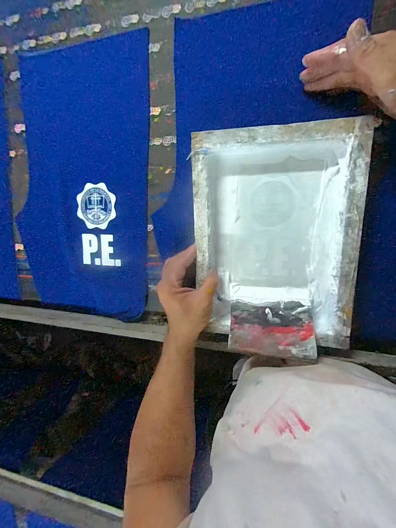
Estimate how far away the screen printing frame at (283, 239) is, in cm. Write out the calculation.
Opposite edges: (321, 120), (321, 346)
Real size ≈ 36.3 cm
Apparent size = 346 − 120 = 226 px
Focal length ≈ 250 px
Depth = focal length × real size / apparent size = 250 × 36.3 / 226 = 40.2 cm
